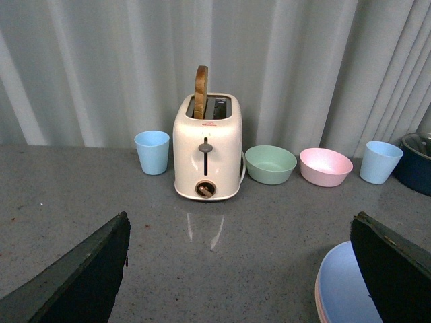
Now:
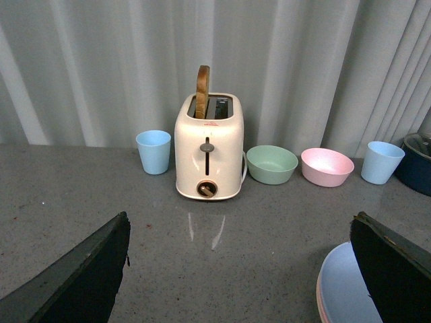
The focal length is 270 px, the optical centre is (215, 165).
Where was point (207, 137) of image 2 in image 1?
[206, 137]
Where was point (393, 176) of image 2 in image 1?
[392, 176]
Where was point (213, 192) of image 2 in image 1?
[211, 193]
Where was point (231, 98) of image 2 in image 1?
[229, 98]
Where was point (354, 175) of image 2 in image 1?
[353, 175]
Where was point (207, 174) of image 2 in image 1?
[205, 174]
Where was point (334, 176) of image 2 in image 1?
[333, 176]
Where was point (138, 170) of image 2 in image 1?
[137, 171]
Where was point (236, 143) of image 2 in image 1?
[234, 143]
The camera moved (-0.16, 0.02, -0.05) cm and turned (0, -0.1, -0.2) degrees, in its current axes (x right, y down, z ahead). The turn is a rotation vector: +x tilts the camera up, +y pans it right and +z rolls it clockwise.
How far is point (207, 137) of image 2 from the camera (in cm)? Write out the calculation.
In image 1: (206, 137)
Lens distortion: small
Without the rotation = (206, 137) rotated by (0, 0.1, 0.2) degrees = (207, 137)
Parallax in x = 207 - 207 = 0 px, too small to triangulate
Estimated depth: about 46.1 cm
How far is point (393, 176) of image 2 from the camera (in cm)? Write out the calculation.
In image 1: (392, 176)
Lens distortion: small
Without the rotation = (392, 176) rotated by (0, 0.1, 0.2) degrees = (393, 177)
Parallax in y = 177 - 176 = 1 px, too small to triangulate
Estimated depth: about 66.5 cm
